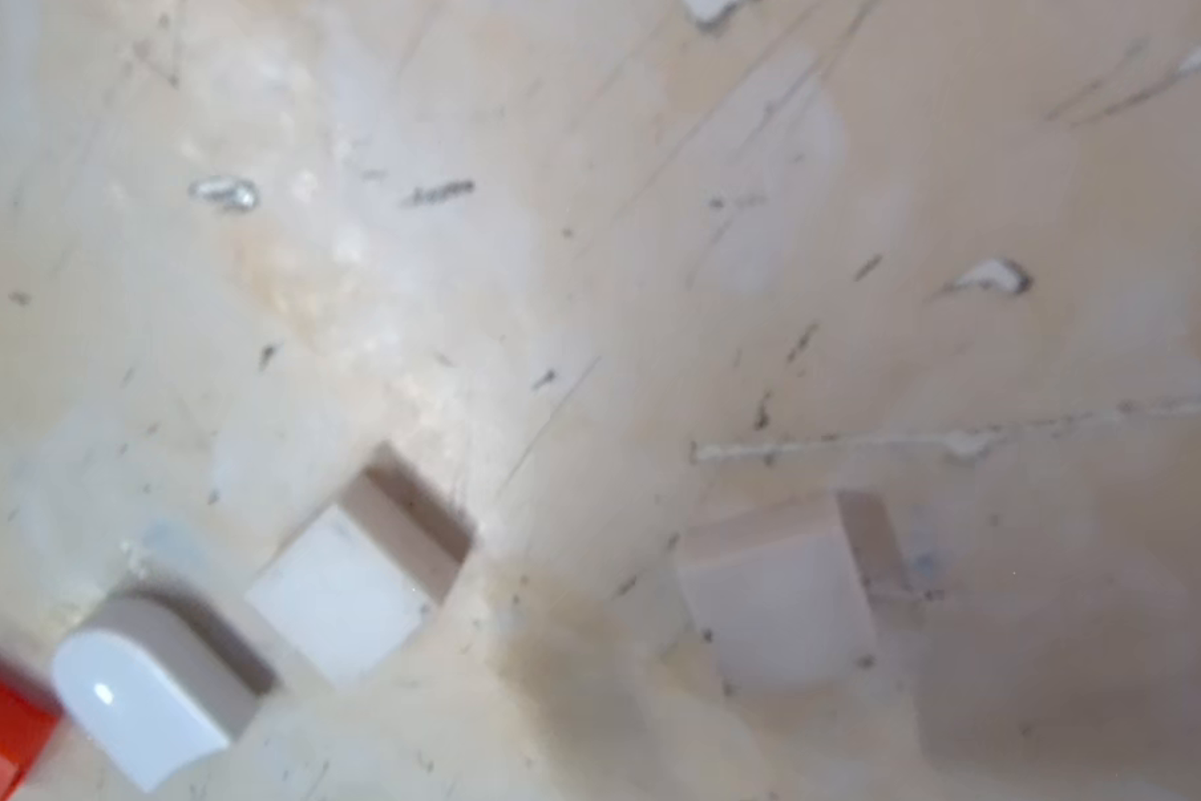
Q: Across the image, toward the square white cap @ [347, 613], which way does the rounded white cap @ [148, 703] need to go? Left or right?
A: right
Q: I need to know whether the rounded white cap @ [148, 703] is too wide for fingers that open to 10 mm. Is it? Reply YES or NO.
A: YES
